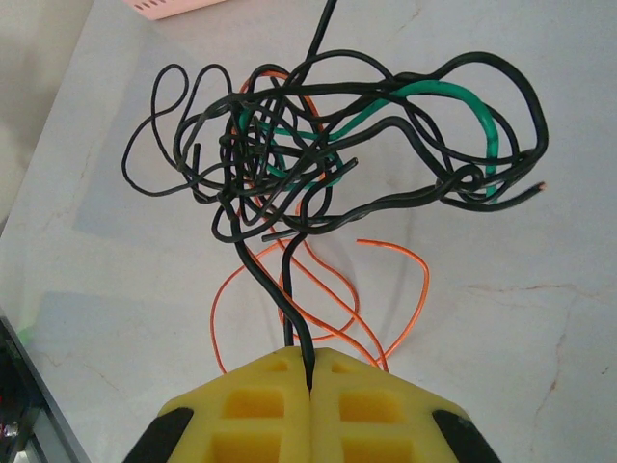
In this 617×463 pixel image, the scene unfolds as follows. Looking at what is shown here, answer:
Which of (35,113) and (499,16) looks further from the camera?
(35,113)

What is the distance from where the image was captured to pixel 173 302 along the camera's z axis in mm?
267

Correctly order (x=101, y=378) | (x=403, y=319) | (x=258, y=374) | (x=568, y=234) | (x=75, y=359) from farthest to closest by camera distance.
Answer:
(x=75, y=359), (x=101, y=378), (x=403, y=319), (x=568, y=234), (x=258, y=374)

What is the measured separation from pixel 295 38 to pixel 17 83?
572 millimetres

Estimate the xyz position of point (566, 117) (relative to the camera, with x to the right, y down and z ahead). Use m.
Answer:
(0.103, -0.045, 0.148)

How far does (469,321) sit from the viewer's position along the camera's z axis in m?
0.151

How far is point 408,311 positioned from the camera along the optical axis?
16.6 centimetres

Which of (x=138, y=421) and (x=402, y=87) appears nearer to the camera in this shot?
(x=402, y=87)

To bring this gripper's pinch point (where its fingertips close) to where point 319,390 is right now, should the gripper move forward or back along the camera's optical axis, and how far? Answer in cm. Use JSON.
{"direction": "back", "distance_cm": 2.4}

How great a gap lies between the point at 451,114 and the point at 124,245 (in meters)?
0.279

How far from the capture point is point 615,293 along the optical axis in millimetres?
126

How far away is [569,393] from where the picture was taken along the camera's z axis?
12.7 cm

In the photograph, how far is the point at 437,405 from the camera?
2.57 inches

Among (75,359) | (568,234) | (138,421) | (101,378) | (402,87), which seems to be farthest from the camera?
(75,359)

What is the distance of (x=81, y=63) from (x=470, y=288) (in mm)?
587

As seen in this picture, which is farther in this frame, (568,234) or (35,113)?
(35,113)

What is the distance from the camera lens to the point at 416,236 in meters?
0.173

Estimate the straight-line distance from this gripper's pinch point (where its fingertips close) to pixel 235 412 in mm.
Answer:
25

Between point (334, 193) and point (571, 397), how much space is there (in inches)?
5.26

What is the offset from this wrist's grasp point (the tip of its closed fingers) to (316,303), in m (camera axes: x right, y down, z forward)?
(0.004, 0.003, 0.102)

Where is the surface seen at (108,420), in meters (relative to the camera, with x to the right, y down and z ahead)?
(-0.148, 0.141, 0.280)

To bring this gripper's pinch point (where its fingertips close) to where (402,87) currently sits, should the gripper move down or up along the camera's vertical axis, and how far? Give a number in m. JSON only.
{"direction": "up", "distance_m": 0.072}

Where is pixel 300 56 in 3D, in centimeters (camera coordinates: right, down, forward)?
(-0.4, -11.6, 25.0)

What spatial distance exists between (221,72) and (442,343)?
25.9cm

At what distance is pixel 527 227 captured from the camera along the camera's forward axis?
147 millimetres

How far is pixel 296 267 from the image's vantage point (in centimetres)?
20.9
